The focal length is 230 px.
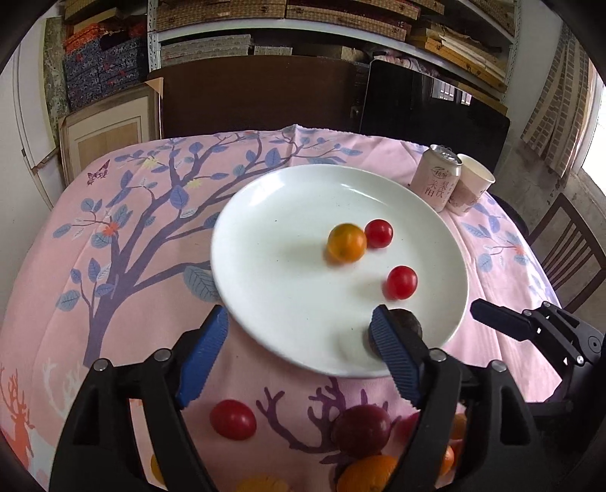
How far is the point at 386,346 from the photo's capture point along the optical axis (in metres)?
0.094

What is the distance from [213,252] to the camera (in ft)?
0.594

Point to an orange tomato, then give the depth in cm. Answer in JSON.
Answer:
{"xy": [347, 242], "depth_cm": 19.8}

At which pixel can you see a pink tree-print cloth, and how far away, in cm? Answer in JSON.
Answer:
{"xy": [133, 227], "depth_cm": 23.2}

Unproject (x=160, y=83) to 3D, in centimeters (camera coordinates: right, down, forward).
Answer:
(-56.4, -67.2, 63.5)

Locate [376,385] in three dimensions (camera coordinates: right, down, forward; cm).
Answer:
(6.1, 10.7, 15.5)

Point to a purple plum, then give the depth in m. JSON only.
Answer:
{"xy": [362, 430], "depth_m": 0.105}

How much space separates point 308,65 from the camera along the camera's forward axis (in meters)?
0.726

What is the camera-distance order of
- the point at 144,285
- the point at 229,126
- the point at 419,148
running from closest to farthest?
the point at 144,285, the point at 419,148, the point at 229,126

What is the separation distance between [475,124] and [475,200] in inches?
40.05

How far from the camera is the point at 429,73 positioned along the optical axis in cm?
82.1

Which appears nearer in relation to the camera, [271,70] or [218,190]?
[218,190]

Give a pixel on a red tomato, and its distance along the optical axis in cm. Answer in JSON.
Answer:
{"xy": [233, 419], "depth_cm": 11.1}

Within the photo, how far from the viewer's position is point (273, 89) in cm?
78.8

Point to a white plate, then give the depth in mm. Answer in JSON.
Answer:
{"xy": [288, 189], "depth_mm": 273}

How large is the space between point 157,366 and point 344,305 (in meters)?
0.159

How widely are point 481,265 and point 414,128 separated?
0.886m

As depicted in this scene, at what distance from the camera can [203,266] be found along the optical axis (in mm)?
210

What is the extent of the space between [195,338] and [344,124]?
106.2cm

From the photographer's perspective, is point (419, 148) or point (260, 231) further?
point (419, 148)

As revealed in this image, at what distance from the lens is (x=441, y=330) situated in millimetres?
160

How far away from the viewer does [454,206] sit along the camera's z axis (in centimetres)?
30.8

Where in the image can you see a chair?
(568, 254)
